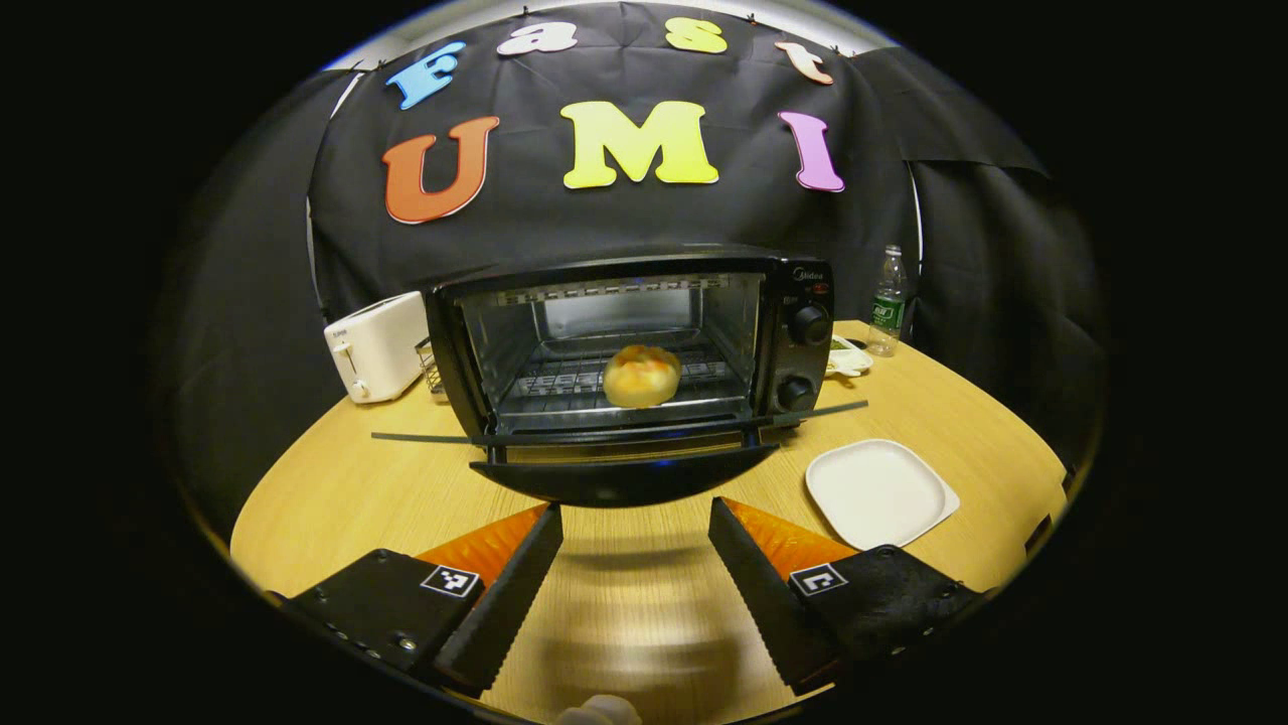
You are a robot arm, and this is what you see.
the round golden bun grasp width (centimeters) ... 6.1
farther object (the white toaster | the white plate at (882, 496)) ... white toaster
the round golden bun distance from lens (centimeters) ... 25.0
